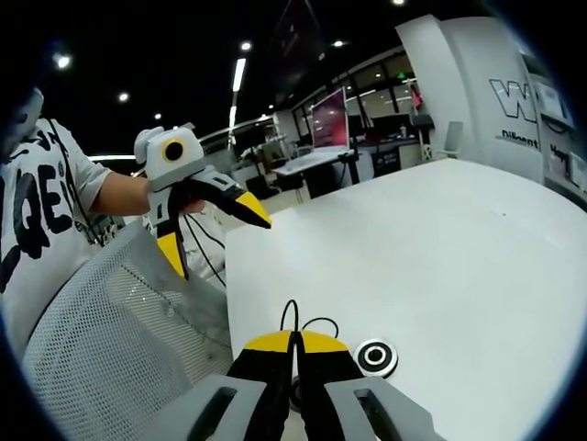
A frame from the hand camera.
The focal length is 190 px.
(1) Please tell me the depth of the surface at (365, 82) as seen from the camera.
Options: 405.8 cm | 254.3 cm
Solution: 254.3 cm
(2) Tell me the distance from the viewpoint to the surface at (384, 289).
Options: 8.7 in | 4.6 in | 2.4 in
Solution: 8.7 in
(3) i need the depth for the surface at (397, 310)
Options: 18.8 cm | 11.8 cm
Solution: 18.8 cm
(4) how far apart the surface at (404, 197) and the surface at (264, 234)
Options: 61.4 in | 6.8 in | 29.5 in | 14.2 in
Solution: 14.2 in
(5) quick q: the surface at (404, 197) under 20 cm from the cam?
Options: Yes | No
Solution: No
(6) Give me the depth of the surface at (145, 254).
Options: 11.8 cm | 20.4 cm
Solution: 20.4 cm
